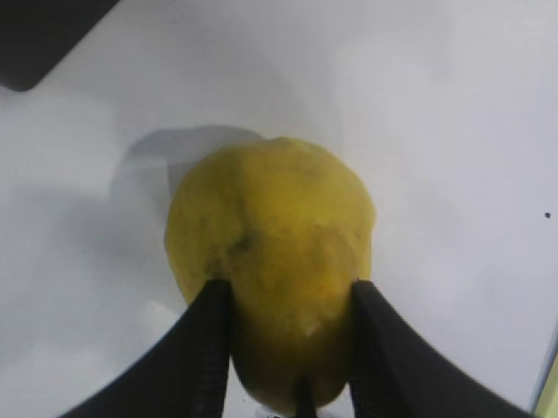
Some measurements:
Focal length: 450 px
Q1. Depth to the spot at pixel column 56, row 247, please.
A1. Estimated at 157 mm.

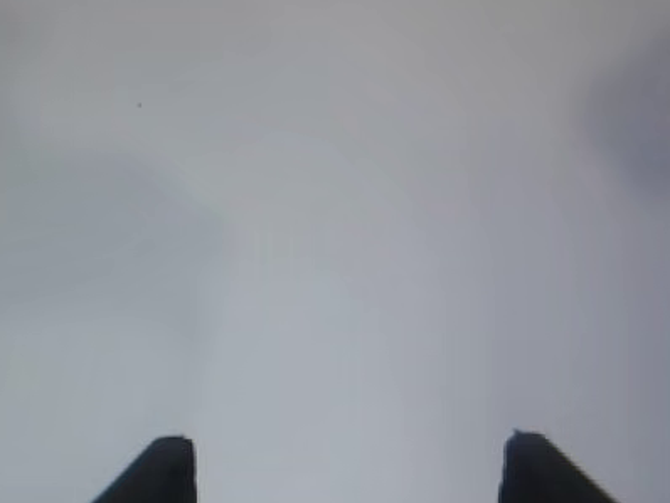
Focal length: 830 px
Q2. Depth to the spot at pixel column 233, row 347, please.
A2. Estimated at 374 mm.

